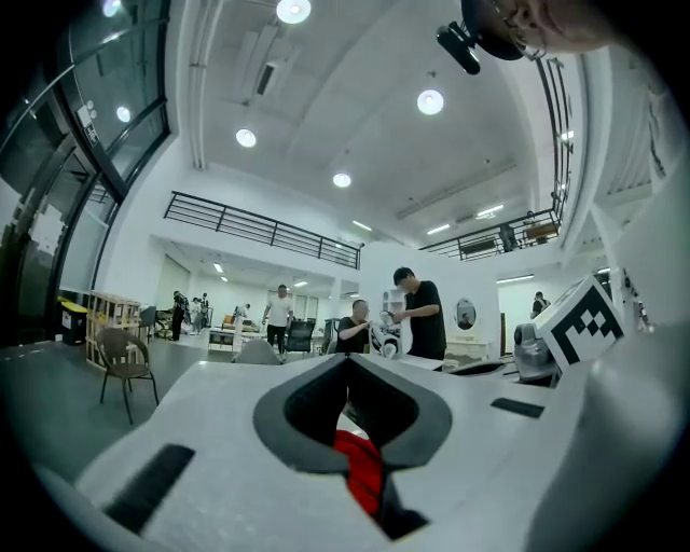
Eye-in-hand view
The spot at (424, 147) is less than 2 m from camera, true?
No.

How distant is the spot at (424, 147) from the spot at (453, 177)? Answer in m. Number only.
1.71

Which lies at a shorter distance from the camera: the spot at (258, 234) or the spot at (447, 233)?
spot at (258, 234)

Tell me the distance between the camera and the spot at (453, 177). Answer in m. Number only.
4.60

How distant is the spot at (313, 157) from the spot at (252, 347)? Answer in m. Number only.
5.37

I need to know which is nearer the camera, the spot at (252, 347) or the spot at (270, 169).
spot at (252, 347)

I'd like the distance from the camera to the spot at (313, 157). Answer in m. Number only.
4.42

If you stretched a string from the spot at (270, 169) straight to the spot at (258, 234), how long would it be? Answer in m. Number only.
2.16

